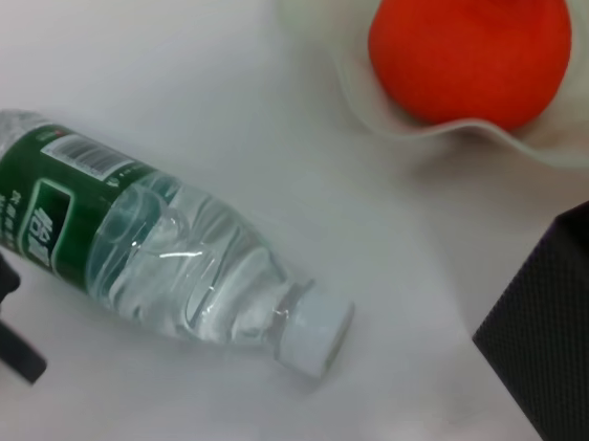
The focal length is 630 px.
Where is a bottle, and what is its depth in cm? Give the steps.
Location: (154, 248)
Edge pixels: (113, 310), (180, 181)
Size in pixels = √((180 − 113)² + (310 − 181)²) = 145 px
Real size ≈ 5.7 cm
Distance = focal length × real size ÷ size in pixels = 630 × 5.7 ÷ 145 = 24.8 cm
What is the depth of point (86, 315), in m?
0.288
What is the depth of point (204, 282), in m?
0.239
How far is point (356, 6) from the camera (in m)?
0.345
